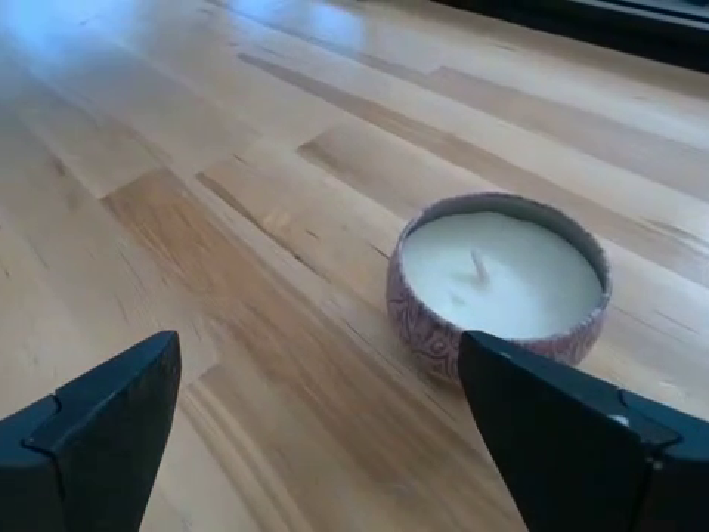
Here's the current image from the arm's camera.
how far left or right do the fingers have to go to be in line with the patterned holder at (430, 333)
(Unit: cm) A rough figure will do. Leave out the unit. Positive means right. 3
Would a move to the left bring the gripper in line with the round candle cup? no
